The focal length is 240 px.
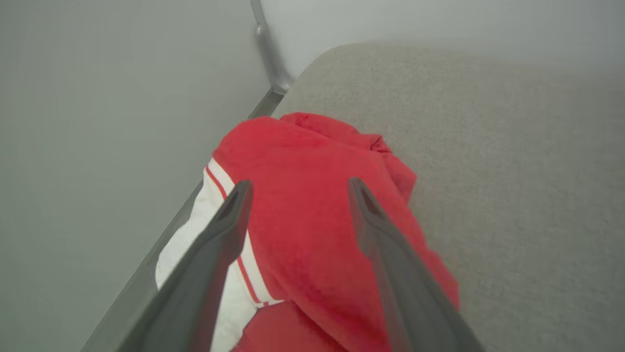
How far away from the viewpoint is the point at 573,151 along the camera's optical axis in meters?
0.216

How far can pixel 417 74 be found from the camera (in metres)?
0.309

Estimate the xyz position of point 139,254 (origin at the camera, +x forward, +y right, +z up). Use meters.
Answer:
(0.527, -0.385, -0.195)

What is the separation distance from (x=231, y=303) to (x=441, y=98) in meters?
0.296

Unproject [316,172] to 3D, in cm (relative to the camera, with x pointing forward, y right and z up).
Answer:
(19.7, 0.5, -0.3)

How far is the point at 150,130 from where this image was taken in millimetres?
444

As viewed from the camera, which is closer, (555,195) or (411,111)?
(555,195)

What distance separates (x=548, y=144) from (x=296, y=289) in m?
0.271

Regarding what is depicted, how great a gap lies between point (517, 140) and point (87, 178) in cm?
59.6

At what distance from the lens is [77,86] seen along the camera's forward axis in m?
0.327

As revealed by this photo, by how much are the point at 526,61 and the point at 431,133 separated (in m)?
0.313

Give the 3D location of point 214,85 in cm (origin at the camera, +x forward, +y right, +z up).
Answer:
(52.9, -21.3, 18.4)

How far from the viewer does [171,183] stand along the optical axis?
1.740ft

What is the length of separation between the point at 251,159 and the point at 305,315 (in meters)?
0.138

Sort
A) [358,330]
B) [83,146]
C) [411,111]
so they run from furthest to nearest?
[83,146] → [411,111] → [358,330]

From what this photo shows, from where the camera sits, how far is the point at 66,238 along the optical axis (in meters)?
0.385

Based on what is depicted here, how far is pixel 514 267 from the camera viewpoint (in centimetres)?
17.3

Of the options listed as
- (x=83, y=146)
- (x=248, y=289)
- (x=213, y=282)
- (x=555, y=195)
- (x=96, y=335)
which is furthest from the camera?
(x=96, y=335)

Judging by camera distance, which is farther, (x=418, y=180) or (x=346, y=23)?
(x=346, y=23)

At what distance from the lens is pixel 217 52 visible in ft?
1.642

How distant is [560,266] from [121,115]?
1.888ft

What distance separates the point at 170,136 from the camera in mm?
485

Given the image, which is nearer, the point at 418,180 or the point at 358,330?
the point at 358,330
